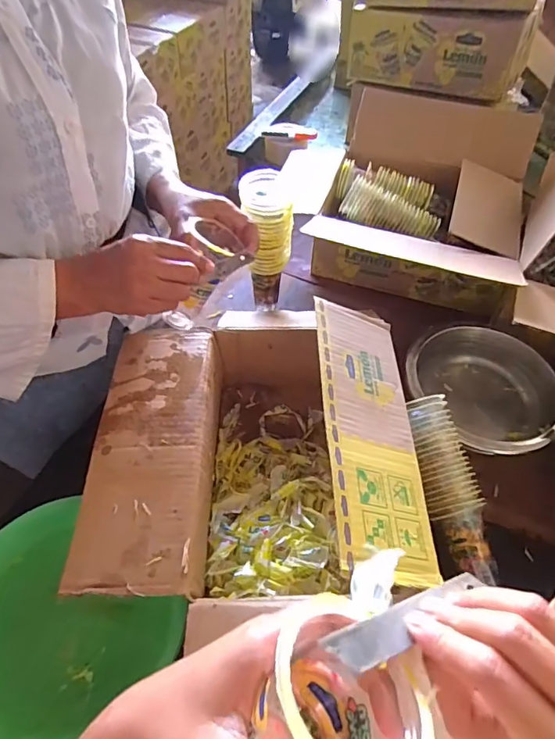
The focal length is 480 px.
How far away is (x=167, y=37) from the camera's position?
1.454m

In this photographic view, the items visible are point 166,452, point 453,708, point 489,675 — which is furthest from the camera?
point 166,452

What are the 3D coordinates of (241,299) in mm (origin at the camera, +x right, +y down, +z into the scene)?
(-66, -128, 879)

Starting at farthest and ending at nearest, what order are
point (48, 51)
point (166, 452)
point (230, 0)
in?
point (230, 0) > point (166, 452) > point (48, 51)

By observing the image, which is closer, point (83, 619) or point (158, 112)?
point (83, 619)

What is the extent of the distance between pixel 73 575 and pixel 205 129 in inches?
67.15

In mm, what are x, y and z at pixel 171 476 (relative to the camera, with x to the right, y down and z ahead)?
(-113, 114, 514)

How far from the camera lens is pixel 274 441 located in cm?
66.8

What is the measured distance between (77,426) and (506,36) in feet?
3.349

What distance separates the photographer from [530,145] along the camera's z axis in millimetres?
868

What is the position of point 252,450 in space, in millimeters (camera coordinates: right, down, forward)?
(-35, 110, 657)

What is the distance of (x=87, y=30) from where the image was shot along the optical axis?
455mm

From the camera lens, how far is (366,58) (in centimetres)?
103.3

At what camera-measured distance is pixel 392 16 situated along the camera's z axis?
96.3 cm

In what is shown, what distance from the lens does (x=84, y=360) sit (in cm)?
62.2

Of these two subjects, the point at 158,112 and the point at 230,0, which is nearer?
the point at 158,112

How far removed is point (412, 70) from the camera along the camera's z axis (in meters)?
1.001

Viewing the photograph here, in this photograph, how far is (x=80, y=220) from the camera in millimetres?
489

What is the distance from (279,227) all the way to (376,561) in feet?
1.782

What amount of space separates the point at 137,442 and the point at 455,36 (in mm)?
959

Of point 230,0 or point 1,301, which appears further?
point 230,0

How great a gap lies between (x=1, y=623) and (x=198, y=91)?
1.688 meters

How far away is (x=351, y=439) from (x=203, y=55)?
1.649 metres
